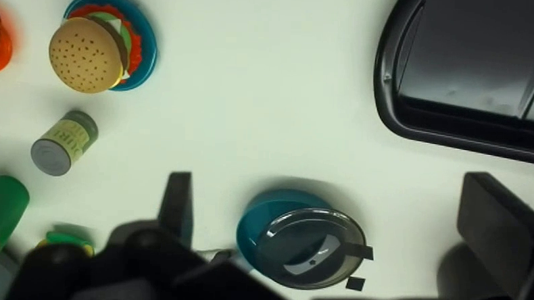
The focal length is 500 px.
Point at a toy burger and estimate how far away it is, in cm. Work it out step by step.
Position in the image: (104, 41)
Endpoints: (51, 42), (155, 42)
Apparent size = 155 - 51 = 104 px
True size ~ 9.2 cm
Depth = focal length * true size / apparent size = 500 * 9.2 / 104 = 44.2 cm
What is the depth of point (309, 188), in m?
0.51
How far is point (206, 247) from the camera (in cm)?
58.5
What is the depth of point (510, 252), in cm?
13.1
